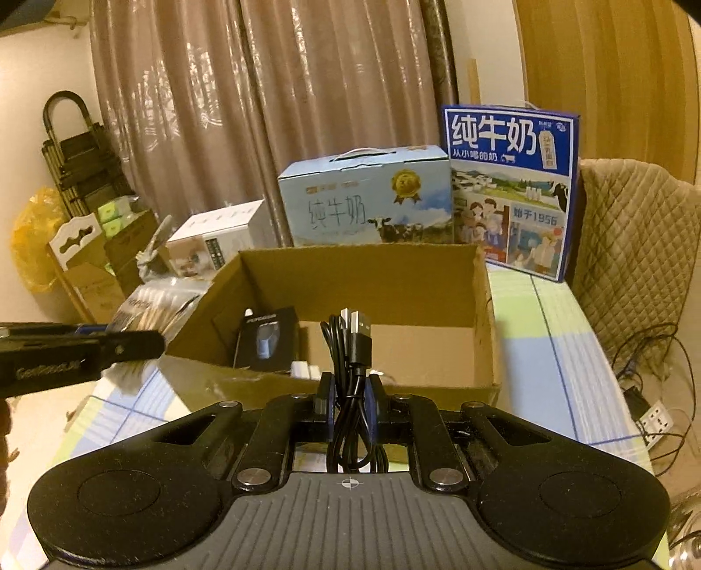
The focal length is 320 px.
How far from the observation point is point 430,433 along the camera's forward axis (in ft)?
0.237

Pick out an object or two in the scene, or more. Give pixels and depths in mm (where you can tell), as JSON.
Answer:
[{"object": "cardboard box", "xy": [438, 280], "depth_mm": 400}, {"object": "coiled black cable", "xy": [350, 386]}]

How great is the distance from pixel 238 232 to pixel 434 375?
39.7 cm

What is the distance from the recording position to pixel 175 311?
188 millimetres

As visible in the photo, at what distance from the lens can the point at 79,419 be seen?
37.8cm

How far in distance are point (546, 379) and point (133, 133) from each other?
206.0 centimetres

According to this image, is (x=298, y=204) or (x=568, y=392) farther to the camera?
(x=298, y=204)

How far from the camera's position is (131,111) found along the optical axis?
1.277m

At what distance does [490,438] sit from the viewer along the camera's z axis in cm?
6.8

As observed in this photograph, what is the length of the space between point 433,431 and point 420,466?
0.015 meters

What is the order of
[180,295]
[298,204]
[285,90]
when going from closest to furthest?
[180,295] → [298,204] → [285,90]

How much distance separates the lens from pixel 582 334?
1.237ft

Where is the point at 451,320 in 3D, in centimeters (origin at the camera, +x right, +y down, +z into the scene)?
(13.8, 2.3, 43.3)

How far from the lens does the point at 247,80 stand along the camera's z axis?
1129 mm

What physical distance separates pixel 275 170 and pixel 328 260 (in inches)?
45.46

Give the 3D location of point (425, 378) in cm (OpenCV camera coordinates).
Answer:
(9.1, 9.0, 38.1)

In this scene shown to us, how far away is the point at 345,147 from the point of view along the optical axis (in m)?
1.342

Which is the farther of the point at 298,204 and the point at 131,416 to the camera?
the point at 298,204
